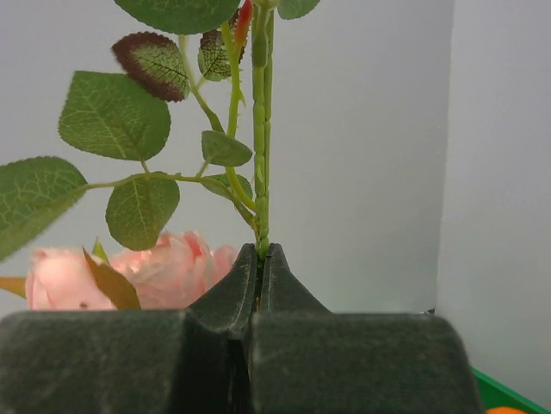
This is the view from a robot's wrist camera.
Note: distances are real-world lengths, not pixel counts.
Q: Tell me how far it is between pixel (132, 366) and pixel (461, 157). Tell me briefly.
A: approx 59.9 cm
Q: Okay, pixel (132, 366) versus pixel (449, 104): which one's closer to the camera? Tell me briefly.
A: That's pixel (132, 366).
Q: Give me the depth of pixel (277, 228). Tell me briefly.
A: Around 56.0 cm.
Q: Tell me the distance from the viewpoint to pixel (263, 261). Tell me briefly.
A: The camera is 12.2 cm from pixel (263, 261).
Q: How much farther than pixel (15, 95) is pixel (461, 157) from the camera? Tell me briefly.
A: The gap is 11.9 cm.
Q: For this image, determine the depth of pixel (96, 163). Tell me briefly.
A: Approximately 45.6 cm.
